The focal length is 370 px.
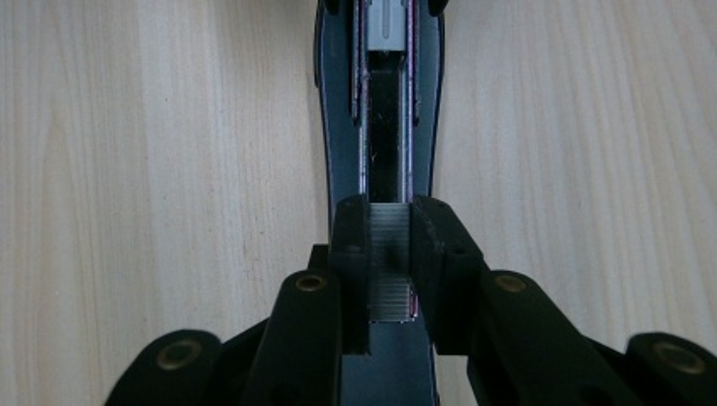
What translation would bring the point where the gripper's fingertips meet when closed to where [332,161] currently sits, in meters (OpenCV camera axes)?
(-0.018, -0.022, 0.026)

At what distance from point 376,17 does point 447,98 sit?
74 millimetres

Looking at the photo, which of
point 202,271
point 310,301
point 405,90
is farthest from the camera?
point 202,271

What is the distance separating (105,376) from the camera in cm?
15.5

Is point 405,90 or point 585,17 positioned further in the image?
point 585,17

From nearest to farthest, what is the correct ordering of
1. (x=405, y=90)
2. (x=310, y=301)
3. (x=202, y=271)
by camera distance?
1. (x=310, y=301)
2. (x=405, y=90)
3. (x=202, y=271)

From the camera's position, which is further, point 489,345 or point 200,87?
point 200,87

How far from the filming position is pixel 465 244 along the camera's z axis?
7.7cm

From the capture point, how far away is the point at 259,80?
160 mm

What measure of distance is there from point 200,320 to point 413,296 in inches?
4.05

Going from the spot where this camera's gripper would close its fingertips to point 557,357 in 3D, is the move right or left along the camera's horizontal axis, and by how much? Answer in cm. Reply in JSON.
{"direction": "right", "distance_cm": 2.0}

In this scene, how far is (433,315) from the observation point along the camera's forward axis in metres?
0.076

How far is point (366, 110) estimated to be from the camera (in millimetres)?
103

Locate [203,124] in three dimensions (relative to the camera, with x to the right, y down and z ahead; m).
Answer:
(-0.067, -0.034, 0.159)

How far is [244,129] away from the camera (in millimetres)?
159

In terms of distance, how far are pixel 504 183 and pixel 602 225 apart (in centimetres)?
4.7

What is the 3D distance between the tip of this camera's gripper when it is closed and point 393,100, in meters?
0.036

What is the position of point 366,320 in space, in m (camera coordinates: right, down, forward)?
(0.002, 0.024, 0.076)

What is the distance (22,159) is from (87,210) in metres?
0.036

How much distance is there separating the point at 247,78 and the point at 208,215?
62 millimetres

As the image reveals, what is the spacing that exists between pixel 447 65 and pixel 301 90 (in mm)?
65

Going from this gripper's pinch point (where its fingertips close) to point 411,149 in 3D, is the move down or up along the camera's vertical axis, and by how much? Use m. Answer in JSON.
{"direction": "up", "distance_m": 0.022}

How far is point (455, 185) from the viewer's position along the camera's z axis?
0.159m

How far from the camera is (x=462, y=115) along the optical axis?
0.160 metres

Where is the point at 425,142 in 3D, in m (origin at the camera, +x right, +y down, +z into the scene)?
(0.026, -0.023, 0.142)

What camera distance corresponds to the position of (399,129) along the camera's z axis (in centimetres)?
10.4
